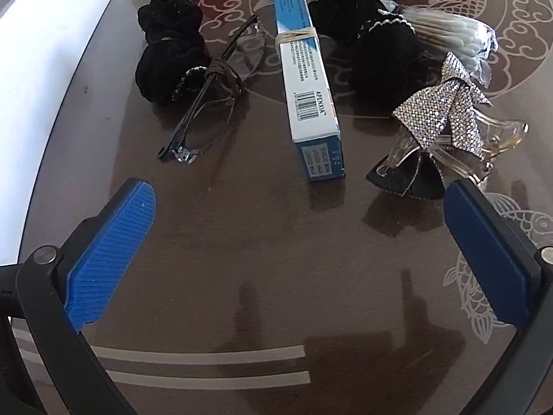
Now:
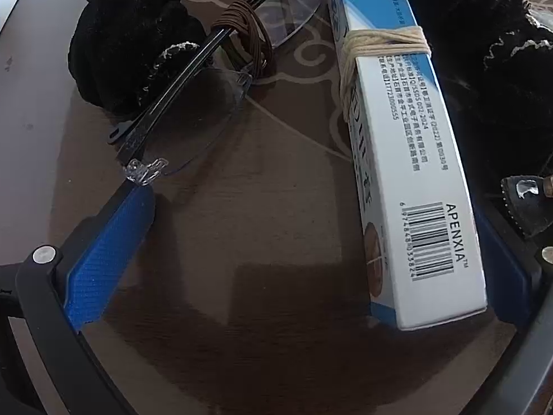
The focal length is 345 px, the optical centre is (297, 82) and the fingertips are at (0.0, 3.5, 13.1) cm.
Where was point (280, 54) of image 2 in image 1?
[257, 62]
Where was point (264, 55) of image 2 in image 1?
[248, 68]
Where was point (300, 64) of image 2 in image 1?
[269, 66]
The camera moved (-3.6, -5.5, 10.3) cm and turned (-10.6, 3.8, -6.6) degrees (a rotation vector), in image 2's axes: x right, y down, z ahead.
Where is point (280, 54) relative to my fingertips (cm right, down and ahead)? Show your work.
Same point in image 1: (257, 62)
Lens distortion: small
With the camera's turn undone = (257, 62) rotated by (10.6, -3.8, 6.6) degrees = (238, -10)
Disparity in y = -10 - 54 = -64 px
Pixels from centre = -10 - 82 = -92 px
Depth = (focal length * move down - pixels from centre * move ahead) / disparity = (345 * (-5.5) - (-92) * 10.3) / (-64) = (-1897.5 - (-947.6)) / (-64) = -949.9 / (-64) = 14.8 cm
Right of the camera = (x - centre x) * depth / focal length = (280 - 297) * 14.8 / 345 = -0.7 cm
Down from the camera = (y - centre y) * depth / focal length = (54 - 82) * 14.8 / 345 = -1.2 cm
From the fingertips = (right, down, depth) - fingertips = (-0.7, -1.2, 14.8) - (0.0, 3.5, 13.1) = (-0.7, -4.7, 1.7) cm
Is that point where the fingertips would close? no
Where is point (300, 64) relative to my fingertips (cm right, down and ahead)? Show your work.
Same point in image 1: (269, 66)
Lens distortion: small
With the camera's turn undone = (269, 66) rotated by (10.6, -3.8, 6.6) degrees = (251, -4)
Disparity in y = -4 - 64 = -68 px
Pixels from centre = -4 - 82 = -86 px
Depth = (focal length * move down - pixels from centre * move ahead) / disparity = (345 * (-5.5) - (-86) * 10.3) / (-68) = (-1897.5 - (-885.8)) / (-68) = -1011.7 / (-68) = 14.9 cm
Right of the camera = (x - centre x) * depth / focal length = (300 - 297) * 14.9 / 345 = 0.1 cm
Down from the camera = (y - centre y) * depth / focal length = (64 - 82) * 14.9 / 345 = -0.8 cm
From the fingertips = (right, down, depth) - fingertips = (0.1, -0.8, 14.9) - (0.0, 3.5, 13.1) = (0.1, -4.3, 1.8) cm
Is that point where the fingertips would close? no
